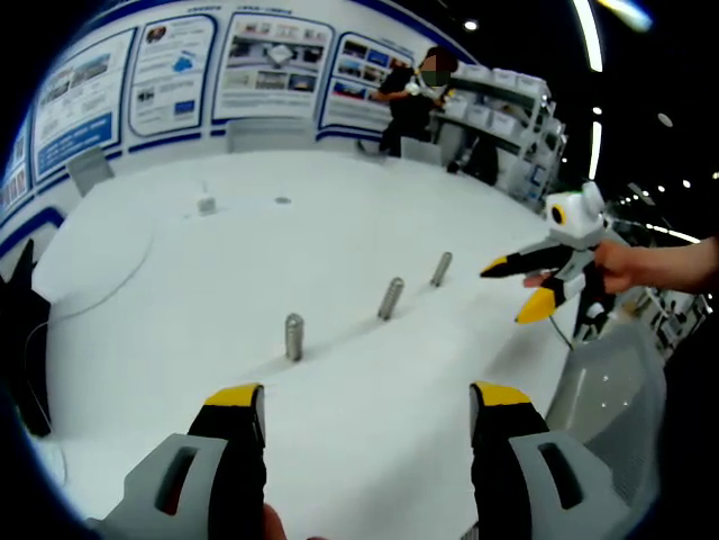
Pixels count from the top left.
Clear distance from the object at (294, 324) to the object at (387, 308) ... 0.105 m
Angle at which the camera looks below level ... 36 degrees
